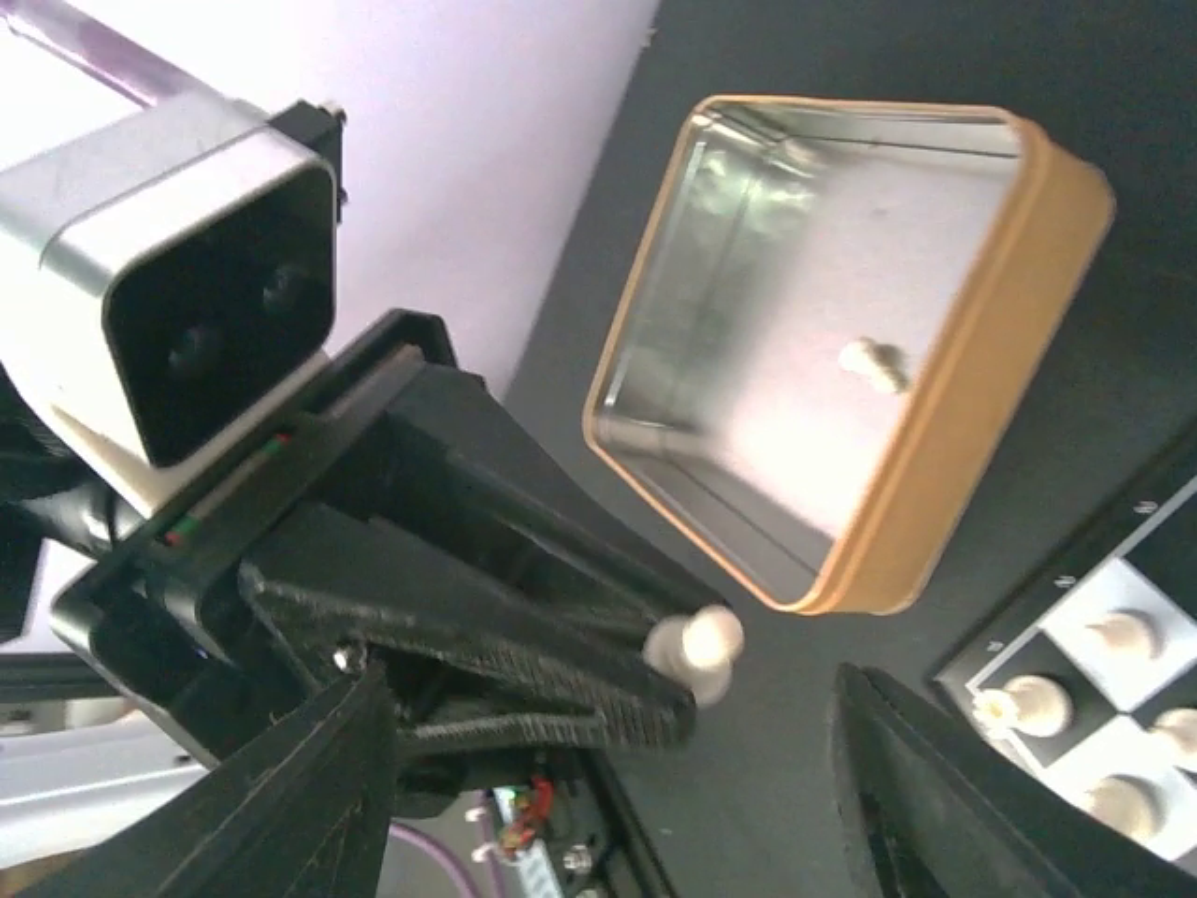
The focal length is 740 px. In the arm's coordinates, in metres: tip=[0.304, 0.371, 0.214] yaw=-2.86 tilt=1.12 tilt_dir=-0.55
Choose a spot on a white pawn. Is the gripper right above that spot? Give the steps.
White pawn: pixel (692, 650)
Going straight down, the gripper lands at: (1173, 678)
Offset right in the image ~ -0.015 m
Offset up in the image ~ 0.007 m
Image right, in the arm's axes = (cos(yaw), sin(yaw)) = (cos(-2.86), sin(-2.86)) = (-0.961, -0.278)
Image up, in the arm's axes = (-sin(yaw), cos(yaw)) = (0.278, -0.961)
Move = offset right * image right + offset up * image up = -0.015 * (-0.961, -0.278) + 0.007 * (0.278, -0.961) = (0.016, -0.003) m
Goal = tip + move = (0.304, 0.371) + (0.016, -0.003) = (0.320, 0.368) m
Length of the move = sqrt(0.016**2 + (-0.003)**2) = 0.016 m
Lined up (within 0.02 m)? 0.016 < 0.02, so yes
